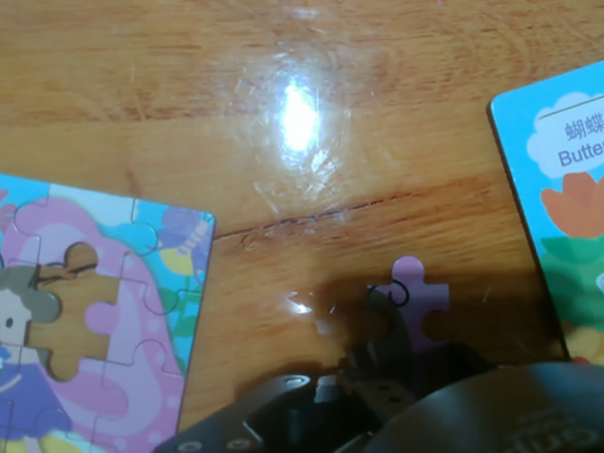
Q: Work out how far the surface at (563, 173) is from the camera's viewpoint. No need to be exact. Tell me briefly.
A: The distance from the camera to the surface at (563, 173) is 208 mm.
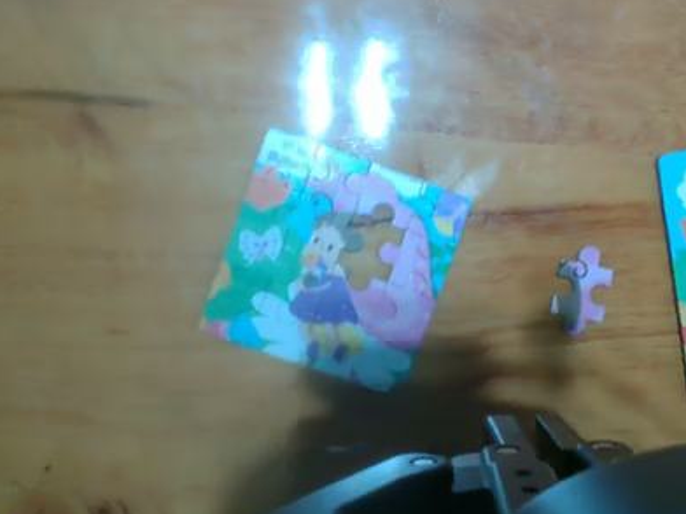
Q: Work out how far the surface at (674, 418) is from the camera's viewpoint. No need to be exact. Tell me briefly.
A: The distance from the camera to the surface at (674, 418) is 452 mm.
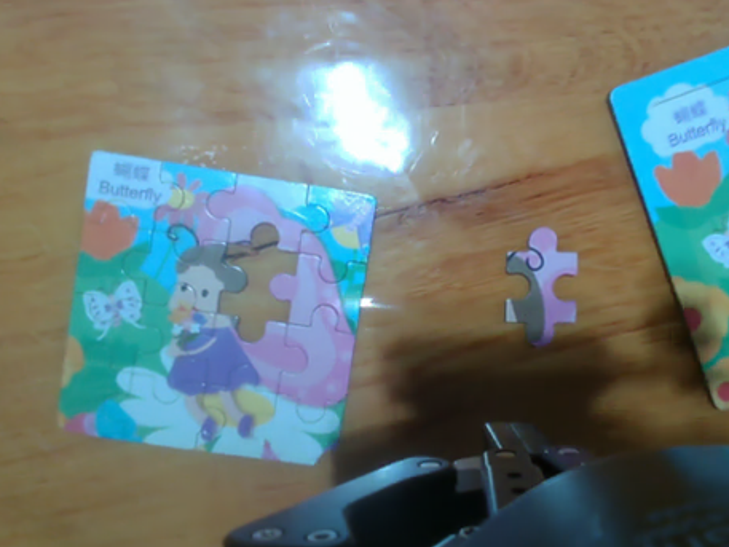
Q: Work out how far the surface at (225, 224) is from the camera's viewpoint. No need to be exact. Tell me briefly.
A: The distance from the camera to the surface at (225, 224) is 310 mm.
